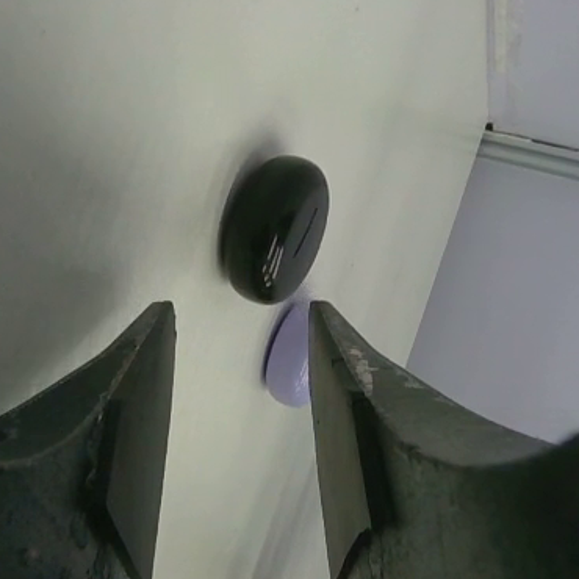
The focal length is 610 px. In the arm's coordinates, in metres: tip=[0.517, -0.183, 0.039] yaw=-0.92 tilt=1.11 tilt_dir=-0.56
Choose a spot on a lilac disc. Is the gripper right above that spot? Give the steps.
Lilac disc: pixel (287, 373)
Going straight down, the gripper lands at: (151, 281)
Error right in the picture ≈ 0.070 m
Error up in the picture ≈ -0.090 m
Picture right, in the arm's axes = (cos(yaw), sin(yaw)) = (cos(-0.92), sin(-0.92)) = (0.606, -0.796)
Picture up, in the arm's axes = (-sin(yaw), cos(yaw)) = (0.796, 0.606)
Move = error right × picture right + error up × picture up = 0.070 × (0.606, -0.796) + (-0.090) × (0.796, 0.606) = (-0.029, -0.110) m
Target = tip + move = (0.517, -0.183) + (-0.029, -0.110) = (0.488, -0.293) m
Length of the move = √((-0.029)² + (-0.110)²) = 0.114 m
Lined up (within 0.02 m)? 0.114 ≥ 0.02, so no
